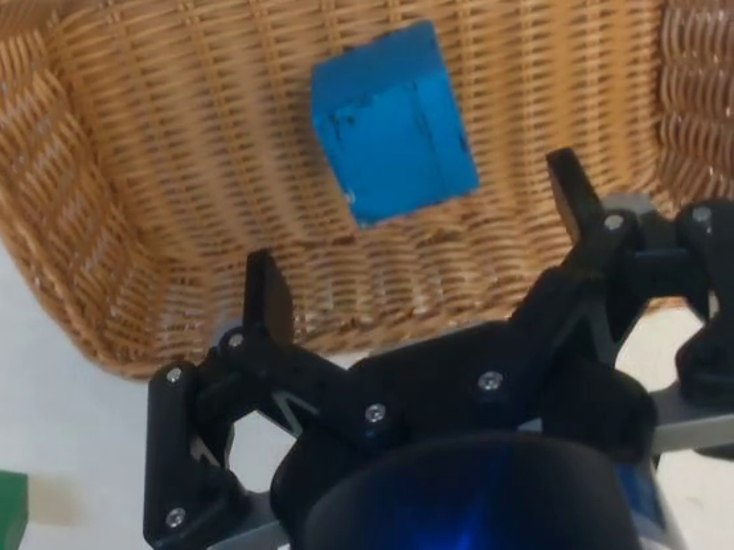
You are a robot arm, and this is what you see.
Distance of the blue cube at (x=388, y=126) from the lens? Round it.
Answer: It's about 11 in away.
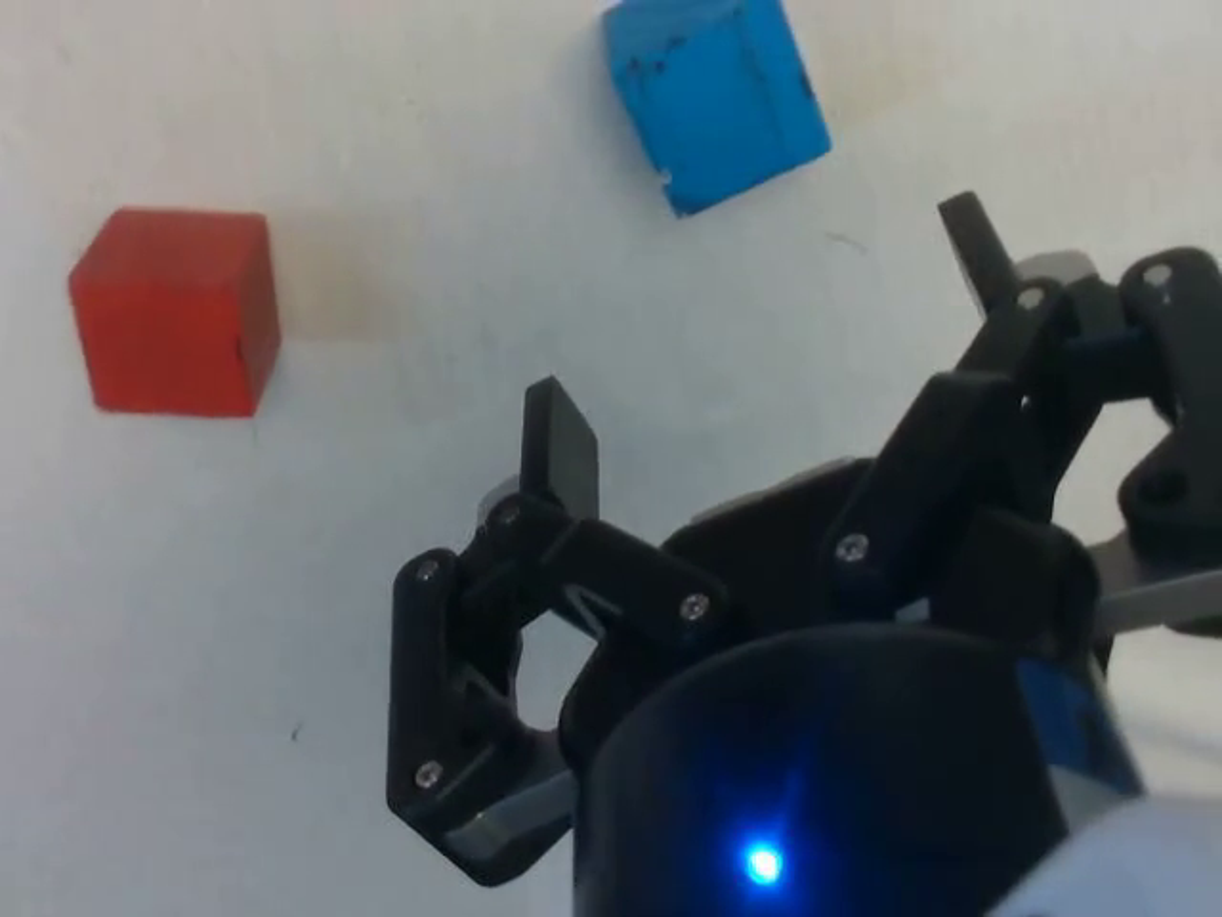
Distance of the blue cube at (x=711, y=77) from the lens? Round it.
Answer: It's about 12 in away.
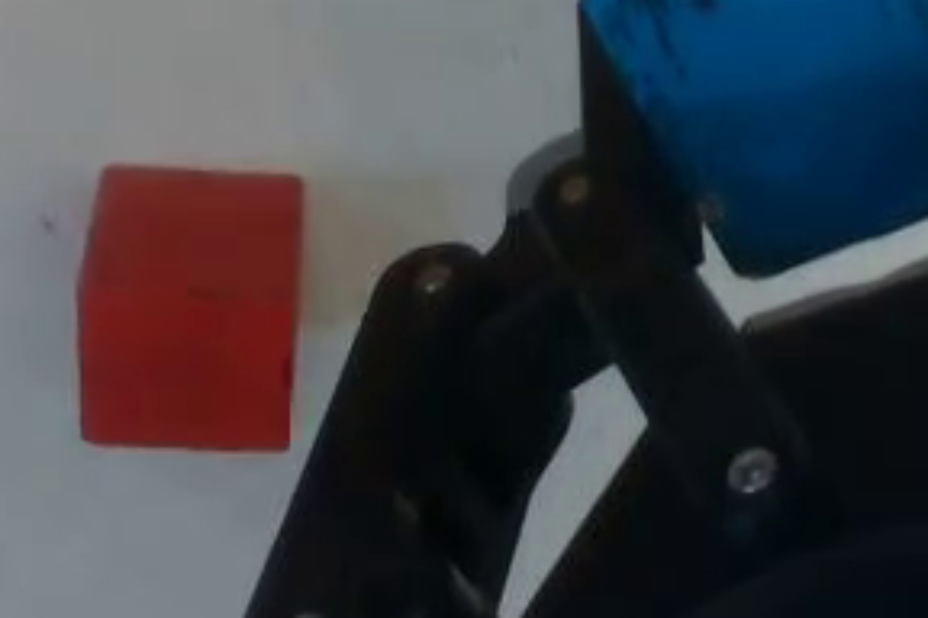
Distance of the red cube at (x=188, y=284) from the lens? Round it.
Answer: It's about 17 in away.
